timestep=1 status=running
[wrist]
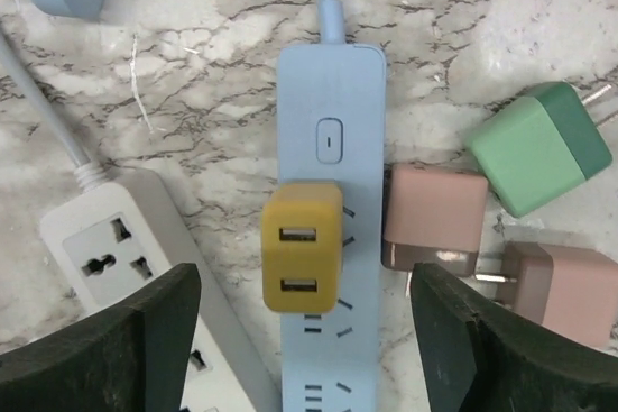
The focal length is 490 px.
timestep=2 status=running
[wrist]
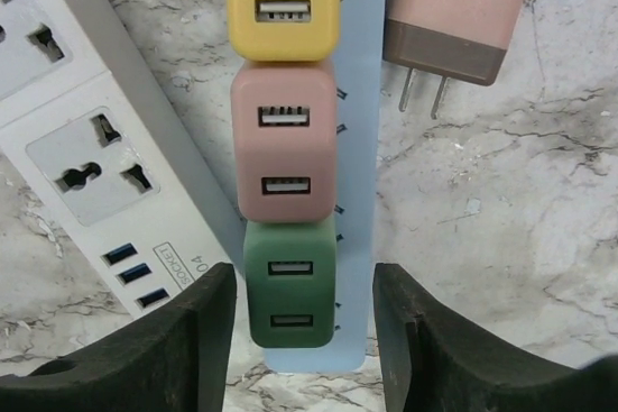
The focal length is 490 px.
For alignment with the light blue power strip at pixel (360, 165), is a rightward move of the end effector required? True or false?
true
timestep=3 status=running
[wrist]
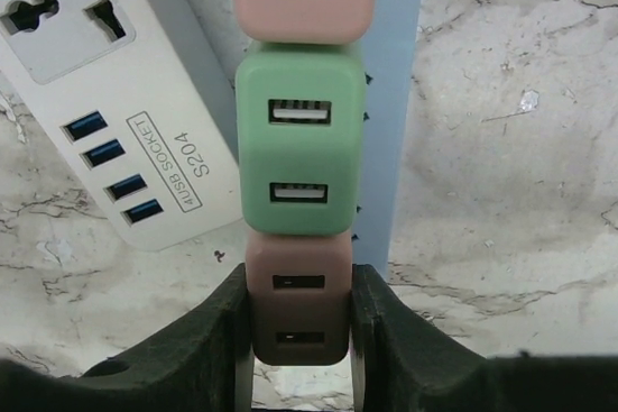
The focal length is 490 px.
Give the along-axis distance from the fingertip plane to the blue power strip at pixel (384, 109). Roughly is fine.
about 33 mm
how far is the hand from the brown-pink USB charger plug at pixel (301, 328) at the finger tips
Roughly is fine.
about 26 mm
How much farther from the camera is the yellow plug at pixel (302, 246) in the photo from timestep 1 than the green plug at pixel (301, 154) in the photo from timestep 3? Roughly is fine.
60 mm
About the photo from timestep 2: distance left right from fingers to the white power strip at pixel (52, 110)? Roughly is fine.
left: 83 mm
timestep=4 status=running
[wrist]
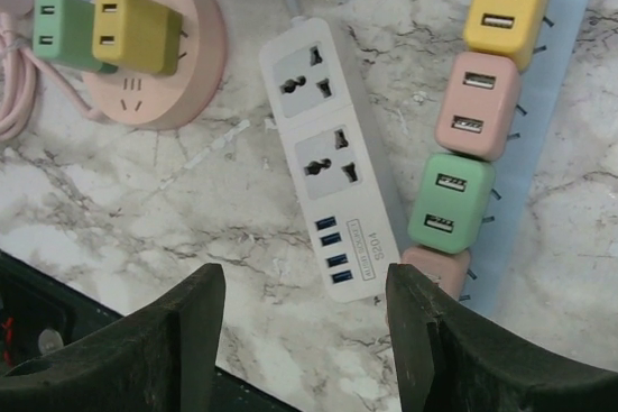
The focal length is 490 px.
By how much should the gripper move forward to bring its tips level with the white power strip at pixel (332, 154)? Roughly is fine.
about 116 mm
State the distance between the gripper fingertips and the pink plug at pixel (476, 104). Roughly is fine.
about 102 mm
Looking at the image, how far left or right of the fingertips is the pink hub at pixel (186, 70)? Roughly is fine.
left: 82 mm
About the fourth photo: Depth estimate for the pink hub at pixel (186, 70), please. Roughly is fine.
about 309 mm
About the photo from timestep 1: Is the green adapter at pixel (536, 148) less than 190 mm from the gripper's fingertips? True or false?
true
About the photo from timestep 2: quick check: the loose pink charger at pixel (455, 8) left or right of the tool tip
right
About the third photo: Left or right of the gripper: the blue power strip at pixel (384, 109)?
right
